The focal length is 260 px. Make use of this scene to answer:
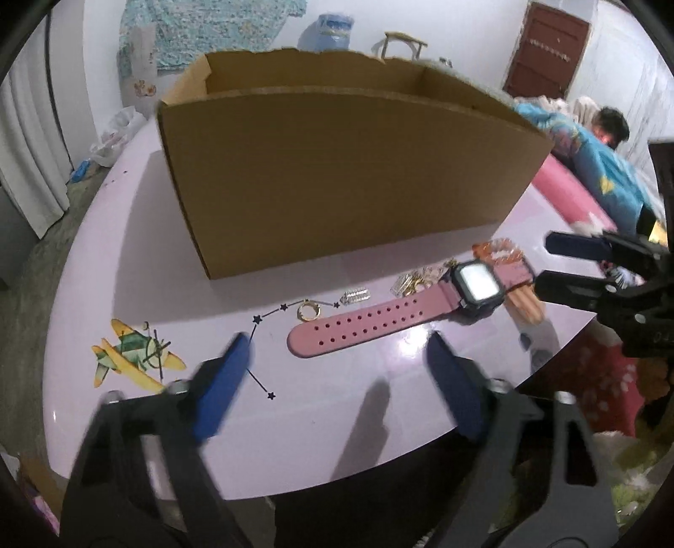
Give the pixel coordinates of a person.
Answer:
(606, 138)

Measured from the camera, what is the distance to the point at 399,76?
275mm

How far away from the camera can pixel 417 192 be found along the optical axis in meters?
0.154

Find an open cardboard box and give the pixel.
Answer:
[338, 169]

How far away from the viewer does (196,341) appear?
12.7 centimetres

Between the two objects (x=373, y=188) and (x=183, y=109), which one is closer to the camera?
(x=183, y=109)

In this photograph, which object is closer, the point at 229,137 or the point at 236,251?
the point at 229,137

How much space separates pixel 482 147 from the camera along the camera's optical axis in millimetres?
135

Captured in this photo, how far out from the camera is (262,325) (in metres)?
0.142

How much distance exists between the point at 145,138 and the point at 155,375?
1.080 ft

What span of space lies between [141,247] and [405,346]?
0.660 ft

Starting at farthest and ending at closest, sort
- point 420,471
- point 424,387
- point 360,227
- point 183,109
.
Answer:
point 360,227
point 424,387
point 420,471
point 183,109

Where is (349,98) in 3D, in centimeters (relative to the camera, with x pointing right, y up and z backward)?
(0.4, 6.8, -8.8)

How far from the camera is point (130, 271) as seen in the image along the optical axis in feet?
0.465

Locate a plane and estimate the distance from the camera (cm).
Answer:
[131,358], 10.9 cm

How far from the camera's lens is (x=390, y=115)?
0.100 m

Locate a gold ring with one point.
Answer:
(309, 312)

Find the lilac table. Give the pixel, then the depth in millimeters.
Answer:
(127, 261), 146 millimeters

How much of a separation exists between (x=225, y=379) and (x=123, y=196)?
0.748 ft

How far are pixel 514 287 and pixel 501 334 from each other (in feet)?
0.172

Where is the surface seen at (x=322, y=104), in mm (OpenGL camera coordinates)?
(-7, 64, -87)

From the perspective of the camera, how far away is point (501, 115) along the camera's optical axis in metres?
0.205

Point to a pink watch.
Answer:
[403,313]
